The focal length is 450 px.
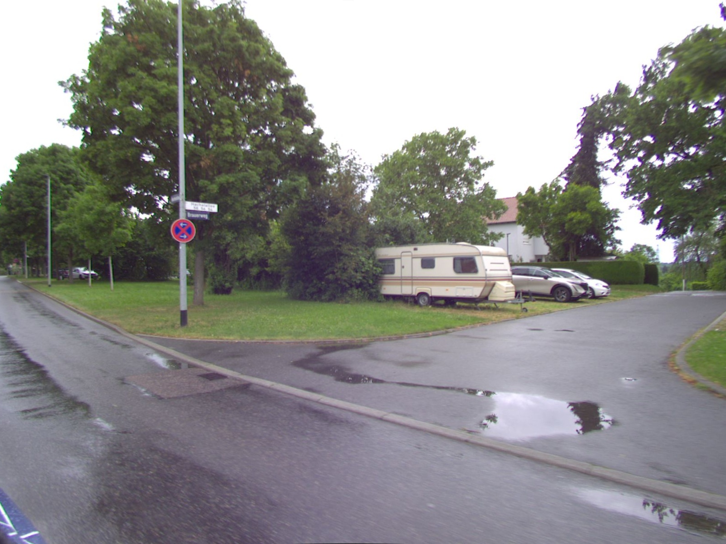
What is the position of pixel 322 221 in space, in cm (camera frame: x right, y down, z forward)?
(-176, -216, 1959)

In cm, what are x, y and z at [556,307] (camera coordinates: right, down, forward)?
(783, 139, 1857)

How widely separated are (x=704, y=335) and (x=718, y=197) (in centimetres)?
2370

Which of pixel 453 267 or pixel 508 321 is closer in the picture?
pixel 508 321

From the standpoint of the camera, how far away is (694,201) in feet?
97.3

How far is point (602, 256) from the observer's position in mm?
38319

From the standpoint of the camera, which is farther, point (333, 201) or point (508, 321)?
point (333, 201)

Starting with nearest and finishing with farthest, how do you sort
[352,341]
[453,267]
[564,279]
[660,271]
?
[352,341], [453,267], [564,279], [660,271]

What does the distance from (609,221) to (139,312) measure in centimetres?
3520

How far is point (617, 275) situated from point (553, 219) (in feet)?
19.3

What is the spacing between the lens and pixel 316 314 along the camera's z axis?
13.7 meters

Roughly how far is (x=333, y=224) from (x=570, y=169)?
28.9 meters

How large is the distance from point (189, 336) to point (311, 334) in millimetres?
2829

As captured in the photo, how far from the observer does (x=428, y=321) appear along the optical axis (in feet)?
40.9

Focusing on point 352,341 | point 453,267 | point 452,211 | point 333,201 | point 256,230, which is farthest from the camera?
point 452,211

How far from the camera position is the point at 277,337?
10028mm

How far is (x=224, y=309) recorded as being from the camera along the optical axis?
15.6 meters

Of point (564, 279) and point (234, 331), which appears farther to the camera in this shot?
point (564, 279)

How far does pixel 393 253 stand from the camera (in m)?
18.6

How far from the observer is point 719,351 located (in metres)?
7.52

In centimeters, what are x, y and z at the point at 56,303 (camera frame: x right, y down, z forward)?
(-1500, 151, 2172)

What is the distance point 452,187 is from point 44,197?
32.8 metres

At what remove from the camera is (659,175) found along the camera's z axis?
103 feet
